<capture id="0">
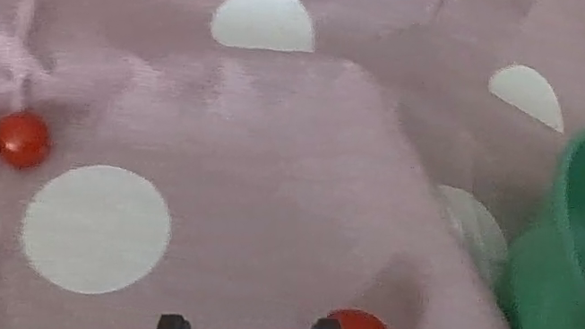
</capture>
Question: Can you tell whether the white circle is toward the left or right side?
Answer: left

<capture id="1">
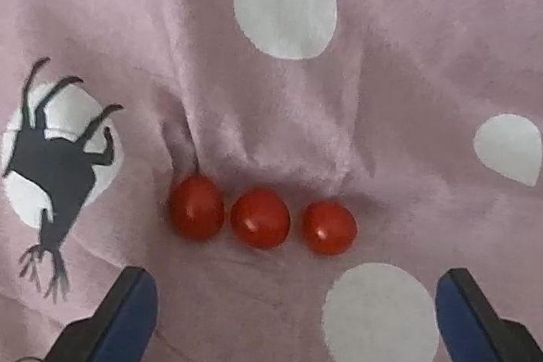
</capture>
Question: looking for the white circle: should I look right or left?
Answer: right

